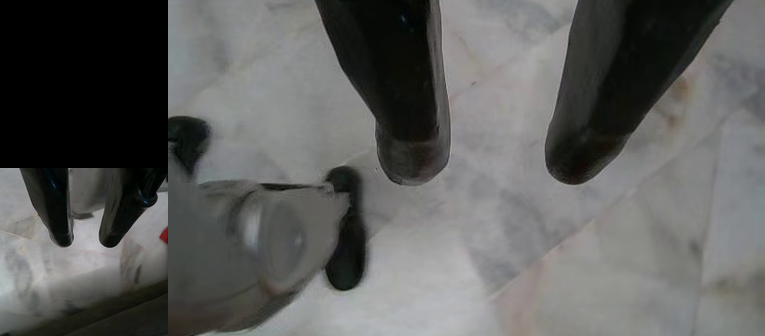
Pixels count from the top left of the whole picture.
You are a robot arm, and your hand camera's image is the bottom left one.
(1) Is the spot at pixel (23, 293) at less than 410 millimetres from the camera?
(A) No (B) Yes
Solution: (A) No
(2) Is the spot at pixel (117, 290) at less than 1000 millimetres from the camera?
(A) Yes (B) No
Solution: (A) Yes
(3) Is the spot at pixel (50, 318) at less than 370 millimetres from the camera?
(A) Yes (B) No
Solution: (B) No
(4) Is the spot at pixel (7, 289) at less than 730 millimetres from the camera?
(A) Yes (B) No
Solution: (A) Yes
(5) Is the spot at pixel (13, 185) at less than 340 millimetres from the camera?
(A) Yes (B) No
Solution: (B) No
(6) Is the spot at pixel (39, 254) at less than 1000 millimetres from the camera?
(A) Yes (B) No
Solution: (A) Yes
